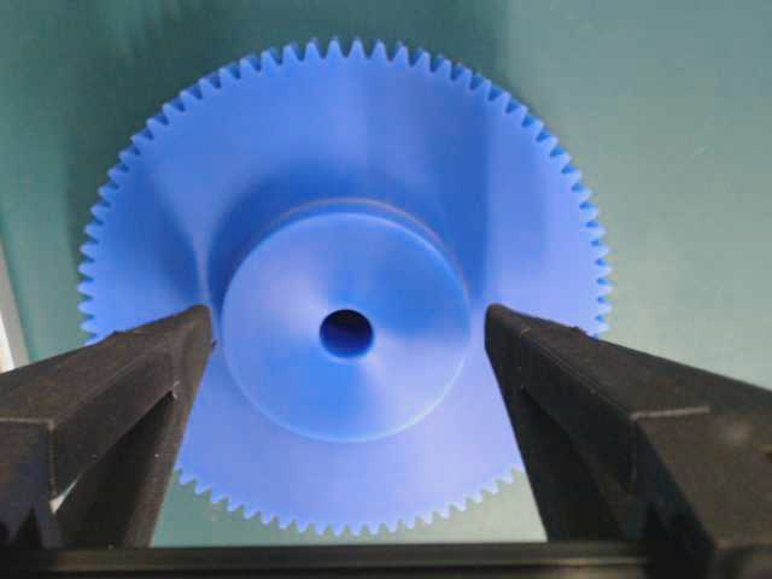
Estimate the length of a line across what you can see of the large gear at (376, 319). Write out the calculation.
Physical size ≈ 12.5 cm
Endpoints: (216, 72), (487, 489)
Size in the image = √((487 - 216)² + (489 - 72)²) = 497 px
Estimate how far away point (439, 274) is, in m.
0.175
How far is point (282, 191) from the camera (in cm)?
17.6
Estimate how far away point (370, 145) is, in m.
0.174
